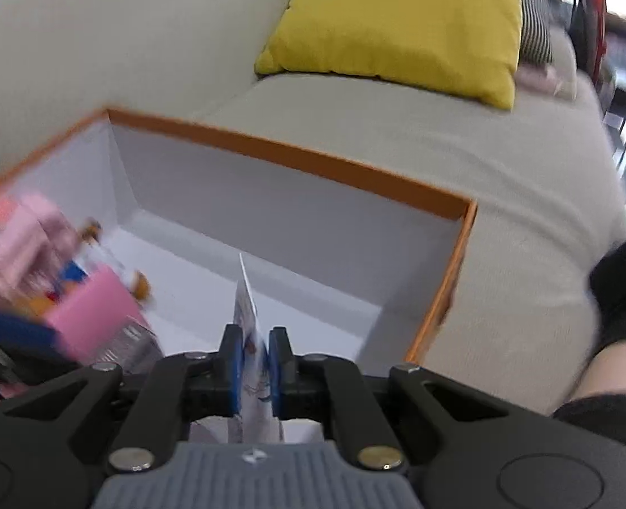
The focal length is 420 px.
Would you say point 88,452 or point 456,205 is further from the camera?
point 456,205

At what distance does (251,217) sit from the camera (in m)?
0.282

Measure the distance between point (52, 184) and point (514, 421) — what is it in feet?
1.059

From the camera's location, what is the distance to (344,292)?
287 millimetres

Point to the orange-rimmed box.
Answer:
[293, 155]

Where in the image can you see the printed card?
(251, 336)

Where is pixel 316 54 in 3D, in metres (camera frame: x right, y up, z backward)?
(0.012, 0.313, -0.615)

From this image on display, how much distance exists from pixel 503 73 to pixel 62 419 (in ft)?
2.032

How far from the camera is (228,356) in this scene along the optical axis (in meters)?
0.098

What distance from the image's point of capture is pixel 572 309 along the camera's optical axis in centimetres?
28.0

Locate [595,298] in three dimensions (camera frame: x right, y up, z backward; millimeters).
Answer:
(231, -39, -286)

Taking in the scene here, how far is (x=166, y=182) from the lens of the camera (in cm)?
30.8

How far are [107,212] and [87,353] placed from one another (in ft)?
0.528

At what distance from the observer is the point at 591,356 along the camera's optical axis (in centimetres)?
24.8

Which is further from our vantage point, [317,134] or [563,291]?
[317,134]

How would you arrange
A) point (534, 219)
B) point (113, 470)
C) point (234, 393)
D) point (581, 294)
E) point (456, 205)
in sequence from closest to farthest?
1. point (113, 470)
2. point (234, 393)
3. point (456, 205)
4. point (581, 294)
5. point (534, 219)

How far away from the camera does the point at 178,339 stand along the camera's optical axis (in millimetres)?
270

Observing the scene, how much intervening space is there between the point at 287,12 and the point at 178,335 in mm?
623

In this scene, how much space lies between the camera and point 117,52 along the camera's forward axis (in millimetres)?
447
